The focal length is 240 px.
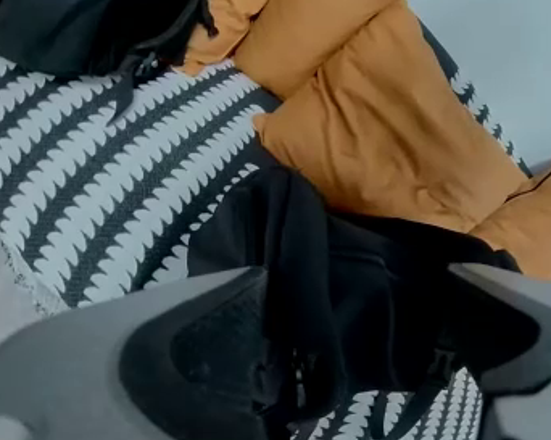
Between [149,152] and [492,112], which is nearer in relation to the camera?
[149,152]

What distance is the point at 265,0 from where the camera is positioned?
0.381 meters

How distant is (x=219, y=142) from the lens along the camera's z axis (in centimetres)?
42.6

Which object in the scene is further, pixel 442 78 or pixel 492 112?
pixel 492 112

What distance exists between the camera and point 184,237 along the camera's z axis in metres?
0.364

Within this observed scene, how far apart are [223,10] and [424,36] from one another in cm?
46.4

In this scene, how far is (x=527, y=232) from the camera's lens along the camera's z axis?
450mm

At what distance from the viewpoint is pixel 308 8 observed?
13.89 inches

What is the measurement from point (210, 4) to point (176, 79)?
0.530 feet

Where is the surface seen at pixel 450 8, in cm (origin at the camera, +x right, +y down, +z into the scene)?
(37.7, -48.8, 32.2)

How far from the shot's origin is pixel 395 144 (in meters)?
0.404

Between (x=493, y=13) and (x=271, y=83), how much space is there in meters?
0.572

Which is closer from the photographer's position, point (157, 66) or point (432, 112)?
point (432, 112)

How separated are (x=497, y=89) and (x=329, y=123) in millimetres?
490

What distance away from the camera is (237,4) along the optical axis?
1.246ft

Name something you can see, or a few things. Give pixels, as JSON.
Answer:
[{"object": "black backpack", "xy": [332, 266]}, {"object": "black-and-white patterned seat", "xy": [74, 176]}]

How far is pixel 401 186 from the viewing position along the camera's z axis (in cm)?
43.1

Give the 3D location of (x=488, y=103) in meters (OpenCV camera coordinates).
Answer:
(0.554, -0.289, 0.423)
